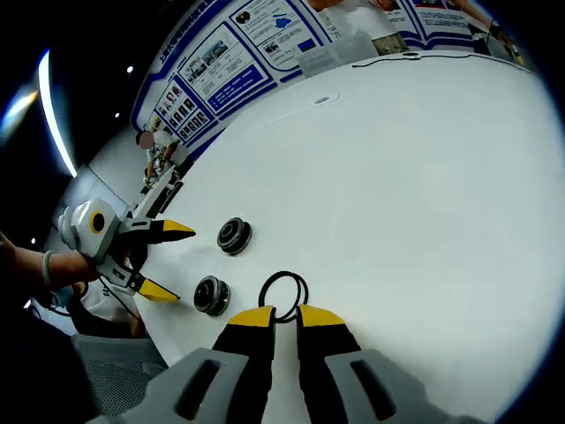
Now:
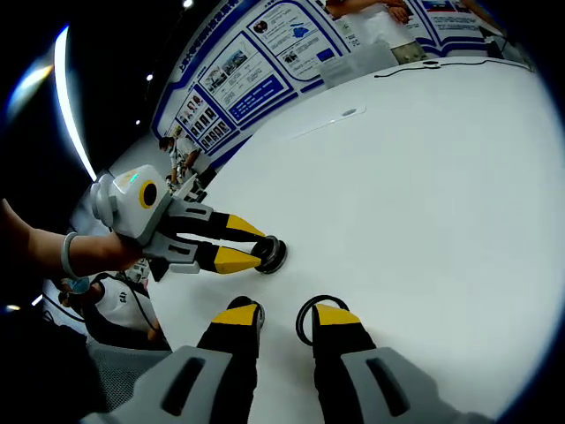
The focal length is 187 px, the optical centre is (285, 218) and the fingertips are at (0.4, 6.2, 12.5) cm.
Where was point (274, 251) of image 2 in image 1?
[238, 232]
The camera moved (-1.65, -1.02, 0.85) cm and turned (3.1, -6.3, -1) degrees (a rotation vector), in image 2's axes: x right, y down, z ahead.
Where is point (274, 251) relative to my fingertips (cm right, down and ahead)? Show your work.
Same point in image 1: (238, 232)
Lens distortion: too large to triangulate
Depth: about 19.6 cm
Right of the camera = (x - centre x) * depth / focal length = (274 - 285) * 19.6 / 187 = -1.2 cm
Down from the camera = (y - centre y) * depth / focal length = (251 - 218) * 19.6 / 187 = 3.5 cm
From the fingertips = (right, down, depth) - fingertips = (-1.2, 3.5, 19.6) - (0.4, 6.2, 12.5) = (-1.6, -2.7, 7.1) cm
If I closed now, would that point be between the fingertips? no
